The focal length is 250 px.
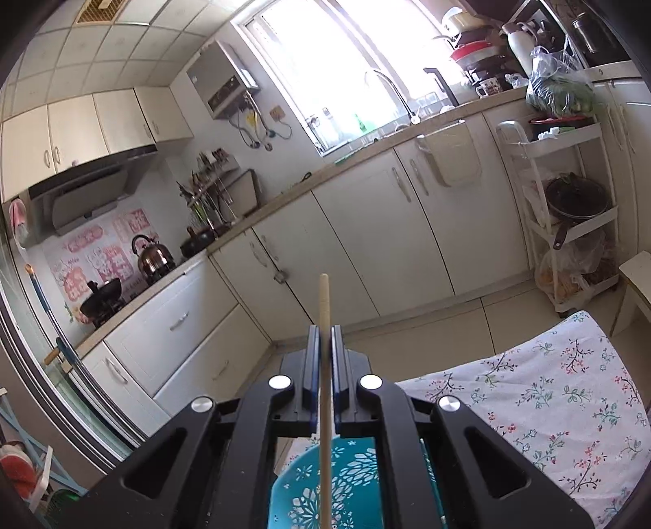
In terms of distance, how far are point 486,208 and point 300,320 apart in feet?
3.488

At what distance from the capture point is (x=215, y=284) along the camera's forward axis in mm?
1318

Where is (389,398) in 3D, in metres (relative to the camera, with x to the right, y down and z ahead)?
(0.021, 0.042, 0.074)

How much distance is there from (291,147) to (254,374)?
139.6 centimetres

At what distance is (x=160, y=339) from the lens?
0.946 m

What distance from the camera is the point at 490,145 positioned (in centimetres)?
65.4

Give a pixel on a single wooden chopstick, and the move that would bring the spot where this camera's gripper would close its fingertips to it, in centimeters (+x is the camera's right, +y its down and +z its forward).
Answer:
(324, 309), offset (-0.2, -1.6, 1.0)

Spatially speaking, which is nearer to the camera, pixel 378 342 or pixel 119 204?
pixel 378 342

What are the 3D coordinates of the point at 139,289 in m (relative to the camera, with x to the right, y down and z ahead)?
(-1.237, 0.109, 1.330)

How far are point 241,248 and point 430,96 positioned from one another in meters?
1.341

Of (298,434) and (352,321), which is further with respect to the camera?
(352,321)

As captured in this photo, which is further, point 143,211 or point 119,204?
point 143,211

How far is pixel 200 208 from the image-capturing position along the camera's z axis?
5.429ft

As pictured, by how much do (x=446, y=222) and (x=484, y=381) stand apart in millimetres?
721

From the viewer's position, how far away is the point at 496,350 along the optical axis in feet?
2.344

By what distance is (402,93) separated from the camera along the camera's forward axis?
3.628ft

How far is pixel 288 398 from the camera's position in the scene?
8.0 cm

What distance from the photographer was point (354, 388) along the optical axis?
0.275 ft
